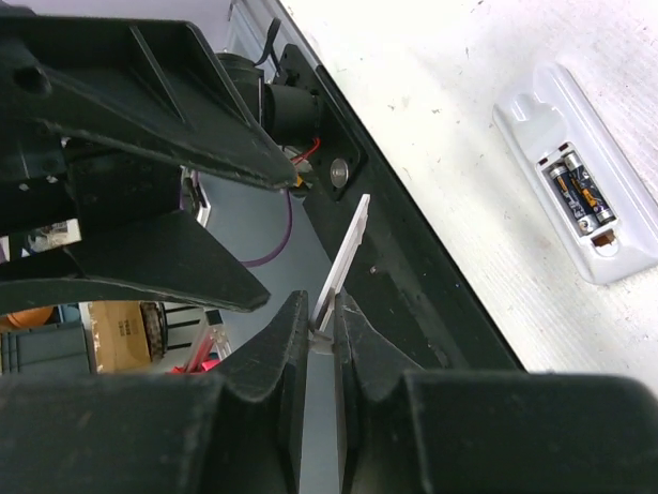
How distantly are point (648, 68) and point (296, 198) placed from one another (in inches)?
14.74

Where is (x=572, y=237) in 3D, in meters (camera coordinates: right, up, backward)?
(0.140, 0.006, -0.240)

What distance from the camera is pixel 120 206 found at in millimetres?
197

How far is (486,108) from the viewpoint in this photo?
29.9 cm

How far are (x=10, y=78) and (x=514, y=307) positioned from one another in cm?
29.6

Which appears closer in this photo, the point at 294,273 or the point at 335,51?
the point at 335,51

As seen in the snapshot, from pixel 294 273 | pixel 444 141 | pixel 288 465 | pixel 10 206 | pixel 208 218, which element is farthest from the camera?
pixel 208 218

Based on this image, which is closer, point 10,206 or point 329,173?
point 10,206

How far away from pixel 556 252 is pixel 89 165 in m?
0.265

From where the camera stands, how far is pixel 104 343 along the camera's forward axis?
183.4 cm

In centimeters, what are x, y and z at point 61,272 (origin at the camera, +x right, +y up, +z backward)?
(-11.2, -1.1, -17.5)

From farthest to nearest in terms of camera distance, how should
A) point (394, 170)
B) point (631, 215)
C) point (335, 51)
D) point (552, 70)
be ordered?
point (335, 51), point (394, 170), point (552, 70), point (631, 215)

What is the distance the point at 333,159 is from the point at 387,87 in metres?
0.096

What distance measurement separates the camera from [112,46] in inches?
5.76

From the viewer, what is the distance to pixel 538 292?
27.8cm

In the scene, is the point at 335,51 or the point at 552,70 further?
the point at 335,51

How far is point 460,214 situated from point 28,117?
0.911 ft

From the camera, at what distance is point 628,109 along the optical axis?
22.7 cm

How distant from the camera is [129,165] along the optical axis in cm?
18.9

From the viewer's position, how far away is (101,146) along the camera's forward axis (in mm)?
176

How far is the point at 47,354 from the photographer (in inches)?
71.60

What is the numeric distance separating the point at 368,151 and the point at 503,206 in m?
0.154

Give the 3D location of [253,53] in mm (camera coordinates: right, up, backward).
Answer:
(-107, 274, -593)
